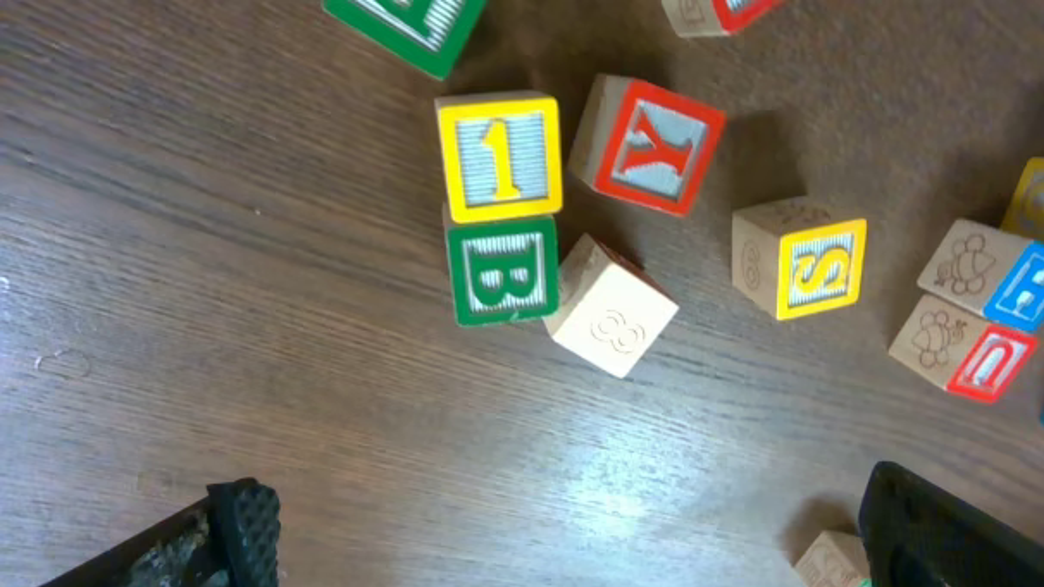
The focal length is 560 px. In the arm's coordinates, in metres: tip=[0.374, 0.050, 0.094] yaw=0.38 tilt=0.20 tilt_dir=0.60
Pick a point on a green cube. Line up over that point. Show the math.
Green cube: pixel (503, 252)
Going straight down, the gripper lands at: (497, 322)
Error right in the image ~ 0.002 m
Error up in the image ~ 0.022 m
Image right, in the arm's axes = (cos(yaw), sin(yaw)) = (cos(0.38), sin(0.38)) = (0.929, 0.371)
Image up, in the arm's axes = (-sin(yaw), cos(yaw)) = (-0.371, 0.929)
Move = error right * image right + error up * image up = 0.002 * (0.929, 0.371) + 0.022 * (-0.371, 0.929) = (-0.006, 0.021) m
Goal = tip + move = (0.374, 0.050) + (-0.006, 0.021) = (0.368, 0.071) m
Length of the move = sqrt((-0.006)**2 + 0.021**2) = 0.022 m
Lined up before the move (within 0.02 m)? 0.022 >= 0.02, so no
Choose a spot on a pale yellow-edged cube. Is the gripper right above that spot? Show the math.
Pale yellow-edged cube: pixel (614, 315)
Going straight down, the gripper lands at: (497, 322)
Error right in the image ~ 0.035 m
Error up in the image ~ 0.000 m
Image right, in the arm's axes = (cos(yaw), sin(yaw)) = (cos(0.38), sin(0.38)) = (0.929, 0.371)
Image up, in the arm's axes = (-sin(yaw), cos(yaw)) = (-0.371, 0.929)
Move = error right * image right + error up * image up = 0.035 * (0.929, 0.371) + 0.000 * (-0.371, 0.929) = (0.033, 0.013) m
Goal = tip + move = (0.374, 0.050) + (0.033, 0.013) = (0.407, 0.063) m
Length of the move = sqrt(0.033**2 + 0.013**2) = 0.035 m
Lined up (within 0.02 m)? 0.035 >= 0.02, so no
